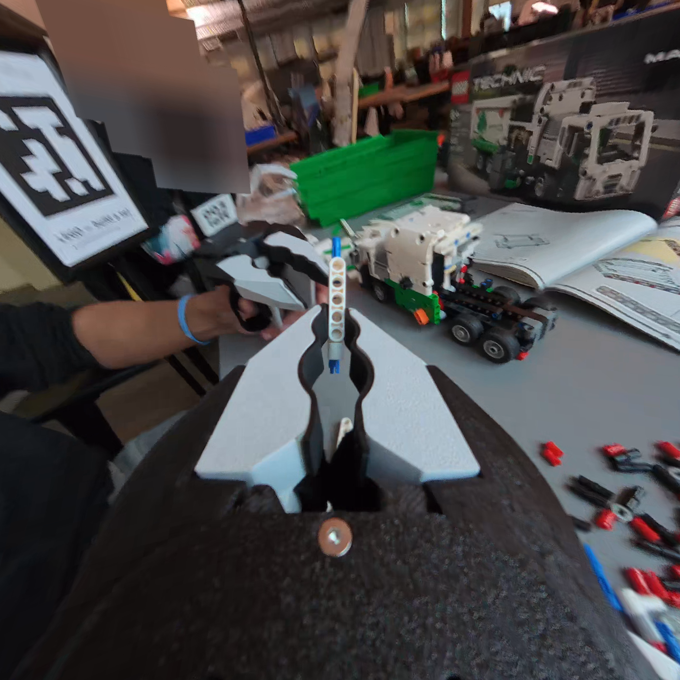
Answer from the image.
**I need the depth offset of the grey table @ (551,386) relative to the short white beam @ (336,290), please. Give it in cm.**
8.8 cm

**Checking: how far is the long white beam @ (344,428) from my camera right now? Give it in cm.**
22.9 cm

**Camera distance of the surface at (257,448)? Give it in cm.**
6.9 cm

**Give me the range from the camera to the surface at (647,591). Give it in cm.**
13.0 cm

